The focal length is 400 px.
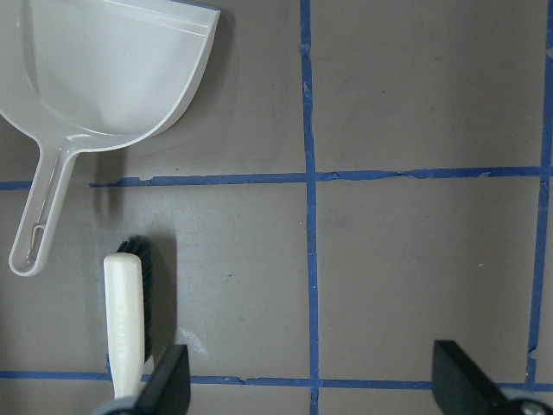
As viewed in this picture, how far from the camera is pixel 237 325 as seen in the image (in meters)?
0.464

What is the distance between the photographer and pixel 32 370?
50.1 centimetres

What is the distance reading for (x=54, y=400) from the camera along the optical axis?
1.654ft

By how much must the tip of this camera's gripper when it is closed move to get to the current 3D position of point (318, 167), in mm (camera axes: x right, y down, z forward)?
(31, -100, 266)

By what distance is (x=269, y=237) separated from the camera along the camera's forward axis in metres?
0.444

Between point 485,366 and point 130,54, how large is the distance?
513mm

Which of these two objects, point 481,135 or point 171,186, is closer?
point 481,135

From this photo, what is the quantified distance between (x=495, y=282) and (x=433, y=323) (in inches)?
3.11

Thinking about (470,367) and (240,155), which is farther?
(240,155)

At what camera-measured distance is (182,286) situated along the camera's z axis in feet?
1.520

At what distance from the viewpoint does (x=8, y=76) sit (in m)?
0.408

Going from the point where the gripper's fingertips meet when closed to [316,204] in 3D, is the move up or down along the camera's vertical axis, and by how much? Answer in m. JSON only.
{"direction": "up", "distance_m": 0.061}

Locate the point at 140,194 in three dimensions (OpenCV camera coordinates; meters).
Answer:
(-0.155, -0.015, 0.451)

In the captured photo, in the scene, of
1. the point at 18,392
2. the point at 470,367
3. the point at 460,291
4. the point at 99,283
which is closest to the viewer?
the point at 470,367

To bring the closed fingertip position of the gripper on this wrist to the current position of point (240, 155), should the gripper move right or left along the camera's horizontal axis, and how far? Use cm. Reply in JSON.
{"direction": "left", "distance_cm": 5.2}

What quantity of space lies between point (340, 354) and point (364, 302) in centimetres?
6.8

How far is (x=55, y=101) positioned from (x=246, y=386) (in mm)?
391

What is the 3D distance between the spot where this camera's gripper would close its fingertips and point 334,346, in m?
0.317

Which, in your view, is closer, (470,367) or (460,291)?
(470,367)

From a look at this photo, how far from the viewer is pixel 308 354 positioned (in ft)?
1.511

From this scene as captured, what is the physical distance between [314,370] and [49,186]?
34.3cm

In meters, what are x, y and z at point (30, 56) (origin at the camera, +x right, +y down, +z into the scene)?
(-0.270, -0.165, 0.436)

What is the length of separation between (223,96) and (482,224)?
0.303m

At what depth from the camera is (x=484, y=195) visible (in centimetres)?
41.4

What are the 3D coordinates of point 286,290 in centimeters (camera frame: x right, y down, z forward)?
(0.9, 9.4, 45.1)

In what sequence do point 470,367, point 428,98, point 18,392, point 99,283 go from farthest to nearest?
point 18,392, point 99,283, point 428,98, point 470,367

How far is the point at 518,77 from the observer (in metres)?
0.393
